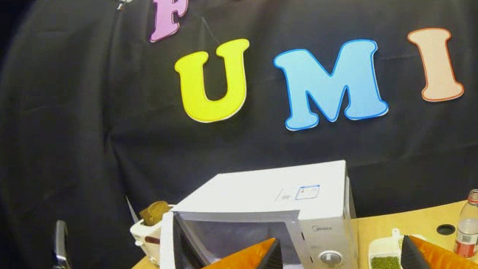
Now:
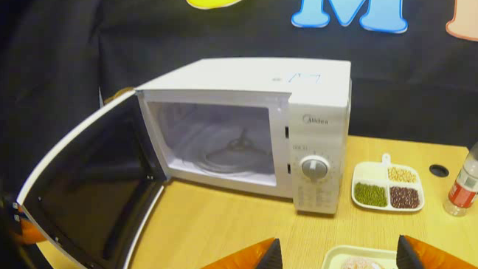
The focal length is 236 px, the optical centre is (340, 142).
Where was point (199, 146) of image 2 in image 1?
[234, 246]
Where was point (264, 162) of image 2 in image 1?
[291, 256]
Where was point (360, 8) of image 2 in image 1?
[342, 101]
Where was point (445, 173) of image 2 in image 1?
[452, 230]
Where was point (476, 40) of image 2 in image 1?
[453, 98]
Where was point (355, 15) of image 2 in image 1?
[339, 109]
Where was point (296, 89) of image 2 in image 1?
[302, 205]
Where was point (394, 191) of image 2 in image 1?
hidden
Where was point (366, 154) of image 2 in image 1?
[378, 231]
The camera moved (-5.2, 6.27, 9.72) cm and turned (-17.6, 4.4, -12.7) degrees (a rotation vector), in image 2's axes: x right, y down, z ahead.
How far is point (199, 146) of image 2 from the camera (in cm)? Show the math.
Same point in image 1: (234, 246)
Lens distortion: too large to triangulate
Depth by eye ≈ 49.0 cm
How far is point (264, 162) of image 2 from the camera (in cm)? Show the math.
Same point in image 1: (291, 256)
Lens distortion: too large to triangulate
Depth by eye ≈ 47.2 cm
